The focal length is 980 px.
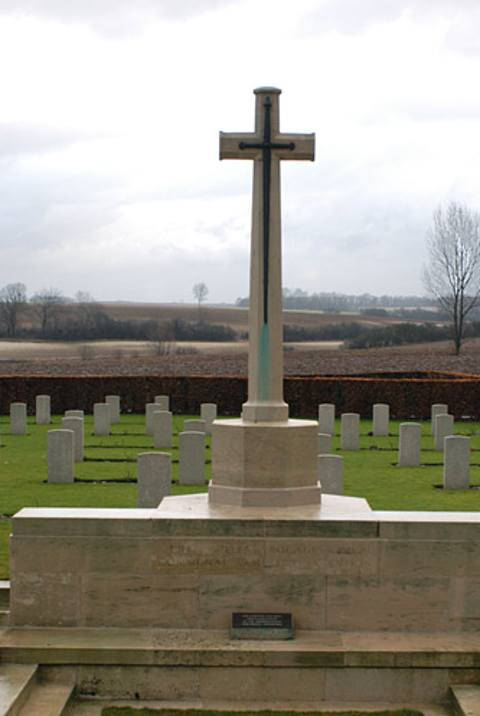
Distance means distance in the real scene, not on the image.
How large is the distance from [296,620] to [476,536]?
4.74ft

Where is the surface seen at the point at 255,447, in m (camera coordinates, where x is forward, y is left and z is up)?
(7.67, -0.12, -0.70)

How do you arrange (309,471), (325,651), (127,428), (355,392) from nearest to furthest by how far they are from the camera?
(325,651), (309,471), (127,428), (355,392)

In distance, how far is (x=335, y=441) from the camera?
2061cm

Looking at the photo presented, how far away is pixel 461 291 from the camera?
177 feet

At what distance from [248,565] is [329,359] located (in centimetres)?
3460

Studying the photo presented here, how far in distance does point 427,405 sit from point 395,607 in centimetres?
2103

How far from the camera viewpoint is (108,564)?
279 inches

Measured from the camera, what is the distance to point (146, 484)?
11190mm

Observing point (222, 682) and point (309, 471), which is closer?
point (222, 682)

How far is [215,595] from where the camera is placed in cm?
704

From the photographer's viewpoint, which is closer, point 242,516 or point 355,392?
point 242,516

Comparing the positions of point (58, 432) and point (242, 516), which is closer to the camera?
point (242, 516)

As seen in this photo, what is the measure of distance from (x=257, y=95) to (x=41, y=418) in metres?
18.1

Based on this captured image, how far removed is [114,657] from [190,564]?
88cm

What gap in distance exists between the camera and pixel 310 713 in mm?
6348

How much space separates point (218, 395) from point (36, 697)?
2208 centimetres

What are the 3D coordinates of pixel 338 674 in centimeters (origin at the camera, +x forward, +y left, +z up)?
(657, -67, -217)

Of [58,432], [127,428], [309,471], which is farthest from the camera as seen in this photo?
[127,428]

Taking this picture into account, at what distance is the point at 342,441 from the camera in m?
19.3

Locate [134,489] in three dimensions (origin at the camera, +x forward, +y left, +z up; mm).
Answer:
(13266, 1429, -1782)

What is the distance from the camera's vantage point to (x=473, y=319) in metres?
69.6

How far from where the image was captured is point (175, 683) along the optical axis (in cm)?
658
